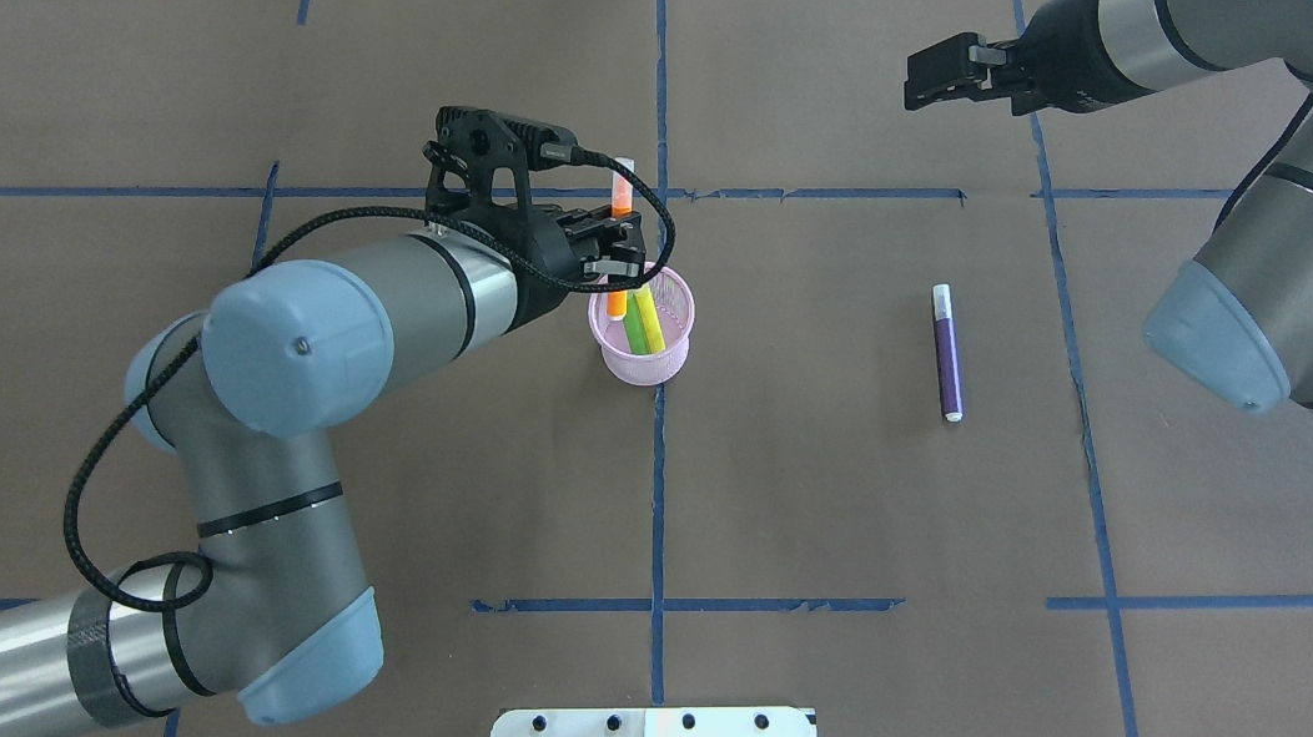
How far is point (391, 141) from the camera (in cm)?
92.2
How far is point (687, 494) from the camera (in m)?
0.790
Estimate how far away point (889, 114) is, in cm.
93.4
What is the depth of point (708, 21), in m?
0.974
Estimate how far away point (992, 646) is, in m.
0.747
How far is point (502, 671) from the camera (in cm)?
73.7
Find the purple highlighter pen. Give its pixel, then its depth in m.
(950, 363), 0.827 m
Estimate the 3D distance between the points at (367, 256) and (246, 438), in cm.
11.9
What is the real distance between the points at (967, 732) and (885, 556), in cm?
15.1
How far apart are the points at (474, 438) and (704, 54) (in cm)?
47.6
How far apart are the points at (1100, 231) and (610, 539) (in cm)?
57.7
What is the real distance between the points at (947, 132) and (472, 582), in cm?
65.1
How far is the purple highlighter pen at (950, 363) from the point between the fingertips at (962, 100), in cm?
27.7
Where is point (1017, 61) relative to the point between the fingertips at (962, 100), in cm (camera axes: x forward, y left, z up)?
-11.7, 0.4, -0.3
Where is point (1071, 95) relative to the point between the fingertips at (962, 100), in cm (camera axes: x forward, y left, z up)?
-13.6, -2.0, -2.8
